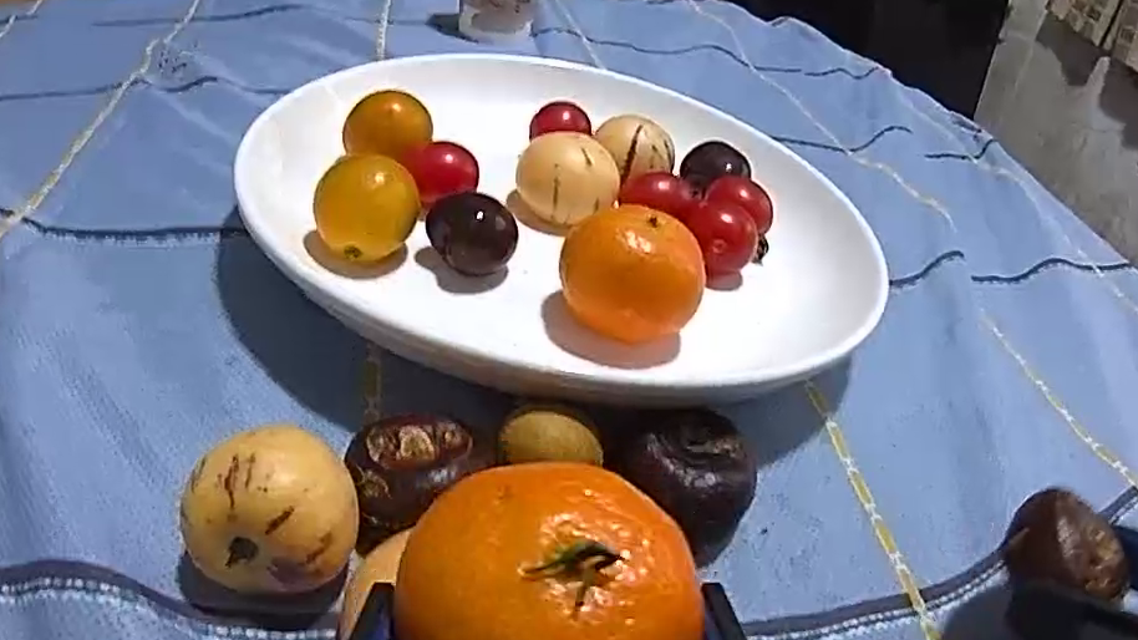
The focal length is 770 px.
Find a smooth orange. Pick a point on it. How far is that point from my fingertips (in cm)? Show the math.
Where the fingertips would meet: pixel (542, 616), depth ≈ 13.1 cm
Smooth orange: pixel (544, 587), depth ≈ 9.7 cm
Forward = object depth - fingertip depth = 9.7 - 13.1 = -3.4 cm
Right of the fingertips ≈ 0.0 cm
Down from the fingertips ≈ -1.3 cm
Straight-line distance = √(forward² + right² + down²) = √((-3.4)² + 0.0² + (-1.3)²) = 3.6 cm
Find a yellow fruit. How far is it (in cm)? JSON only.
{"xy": [268, 508], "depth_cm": 15.3}
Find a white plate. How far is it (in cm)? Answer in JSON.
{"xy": [807, 306], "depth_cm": 28.8}
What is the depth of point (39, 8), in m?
0.471
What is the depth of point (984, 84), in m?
1.549
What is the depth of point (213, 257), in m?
0.266
